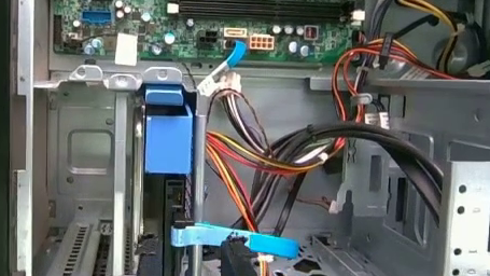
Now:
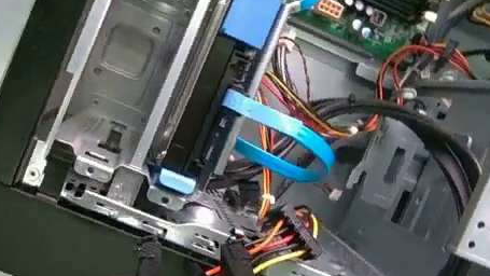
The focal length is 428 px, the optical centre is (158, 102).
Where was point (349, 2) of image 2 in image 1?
[277, 30]
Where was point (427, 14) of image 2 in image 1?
[354, 14]
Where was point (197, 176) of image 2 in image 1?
out of view
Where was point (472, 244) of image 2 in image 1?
[456, 271]
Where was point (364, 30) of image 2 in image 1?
[302, 49]
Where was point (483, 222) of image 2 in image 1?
[458, 248]
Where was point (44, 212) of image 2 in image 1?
out of view
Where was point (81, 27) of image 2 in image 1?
[14, 229]
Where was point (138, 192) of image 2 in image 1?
out of view
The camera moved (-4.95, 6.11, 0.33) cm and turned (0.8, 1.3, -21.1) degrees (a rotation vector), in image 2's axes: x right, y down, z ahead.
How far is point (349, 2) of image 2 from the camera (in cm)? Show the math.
Same point in image 1: (277, 30)
Lens distortion: small
Without the rotation = (277, 30) rotated by (-0.8, -1.3, 21.1) degrees = (283, 82)
Shift in y = 82 - 2 = 80 px
Pixels from centre = 82 - 102 = -20 px
Depth = (focal length · move down - pixels from centre · move ahead) / shift = (428 · 6.11 - (-20) · 0.33) / 80 = (2615.08 - (-6.6)) / 80 = 2621.68 / 80 = 32.8 cm
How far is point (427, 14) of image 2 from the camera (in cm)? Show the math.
Same point in image 1: (354, 14)
Lens distortion: small
Without the rotation = (354, 14) rotated by (-0.8, -1.3, 21.1) degrees = (359, 95)
Shift in y = 95 - 14 = 81 px
Pixels from centre = 95 - 102 = -7 px
Depth = (focal length · move down - pixels from centre · move ahead) / shift = (428 · 6.11 - (-7) · 0.33) / 81 = (2615.08 - (-2.31)) / 81 = 2617.39 / 81 = 32.3 cm
